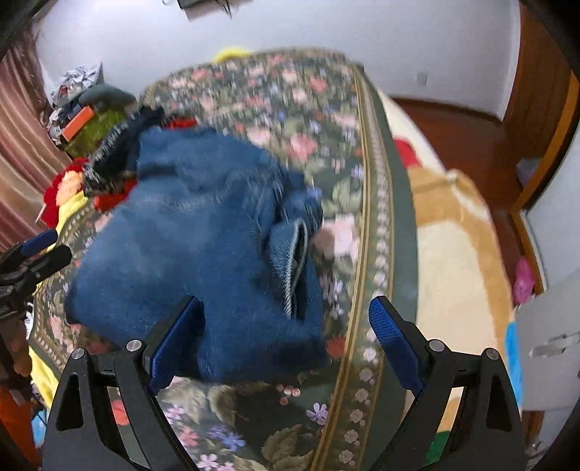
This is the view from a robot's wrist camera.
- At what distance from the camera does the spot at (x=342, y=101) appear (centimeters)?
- About 42.6 cm.
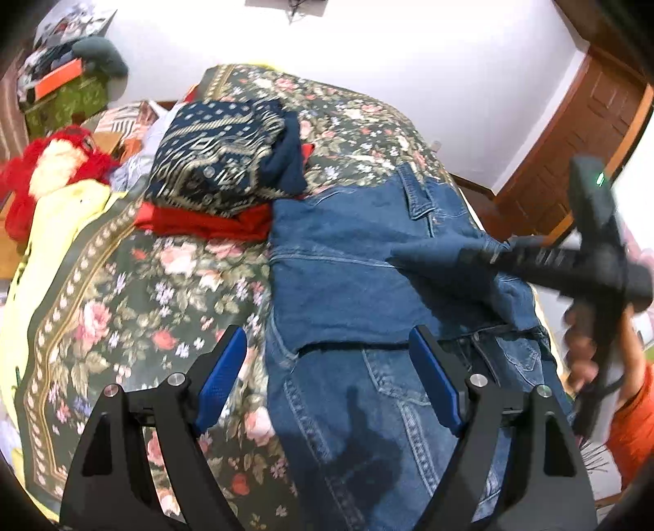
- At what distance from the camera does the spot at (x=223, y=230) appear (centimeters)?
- About 31.5 cm.
